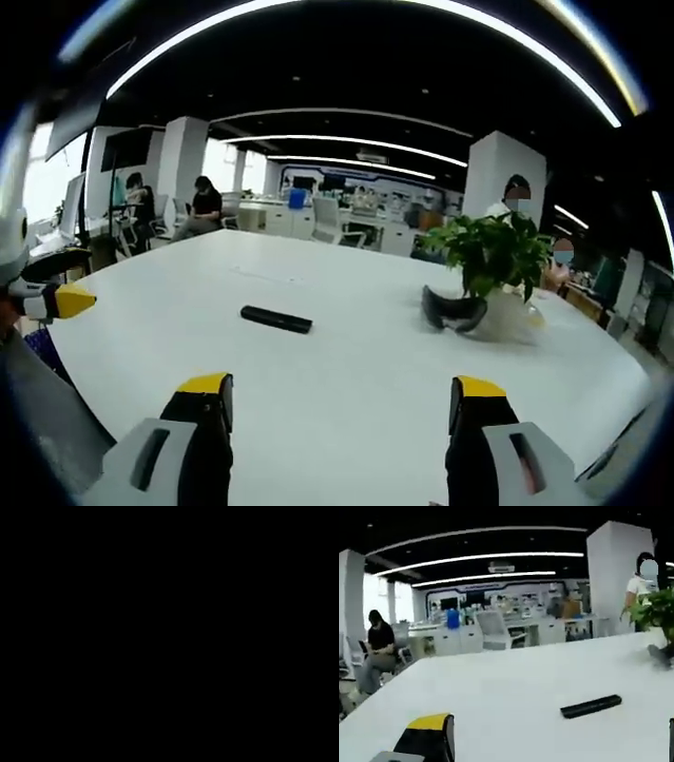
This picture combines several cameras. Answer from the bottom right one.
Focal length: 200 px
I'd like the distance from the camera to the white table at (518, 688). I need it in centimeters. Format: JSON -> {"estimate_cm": 60.6}
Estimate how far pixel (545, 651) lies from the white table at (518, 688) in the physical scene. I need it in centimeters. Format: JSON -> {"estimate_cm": 48.1}
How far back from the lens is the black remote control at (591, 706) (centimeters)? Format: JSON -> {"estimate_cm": 39.8}
